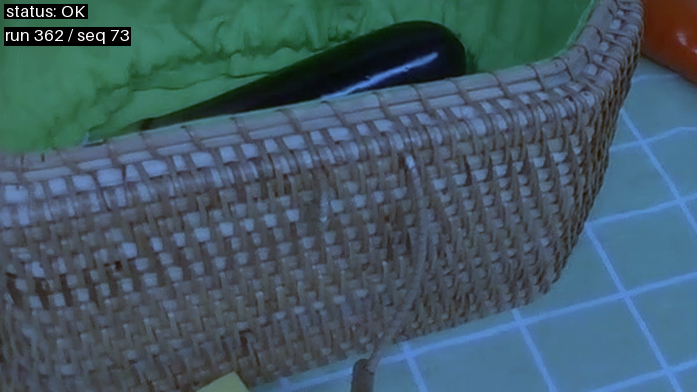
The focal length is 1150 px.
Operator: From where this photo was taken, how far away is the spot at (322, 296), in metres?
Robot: 0.412 meters
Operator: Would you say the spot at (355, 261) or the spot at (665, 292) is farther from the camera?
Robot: the spot at (665, 292)
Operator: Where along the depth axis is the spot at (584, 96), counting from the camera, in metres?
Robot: 0.387 meters
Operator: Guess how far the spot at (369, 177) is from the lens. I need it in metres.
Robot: 0.375 meters
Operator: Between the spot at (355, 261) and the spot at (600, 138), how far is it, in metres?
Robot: 0.100 meters
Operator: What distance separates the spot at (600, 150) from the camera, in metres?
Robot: 0.431 meters
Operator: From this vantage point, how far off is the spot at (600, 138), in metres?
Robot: 0.416 meters
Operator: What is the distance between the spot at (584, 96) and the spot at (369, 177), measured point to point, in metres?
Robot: 0.079 meters
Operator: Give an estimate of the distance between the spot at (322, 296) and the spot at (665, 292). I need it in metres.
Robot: 0.163 meters
